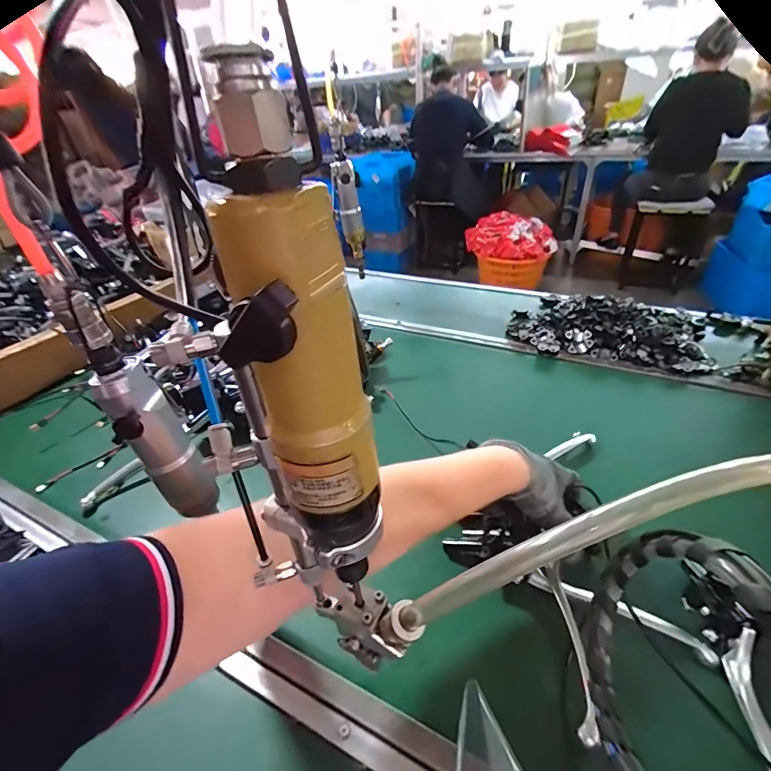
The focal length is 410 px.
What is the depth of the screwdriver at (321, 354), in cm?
15.6
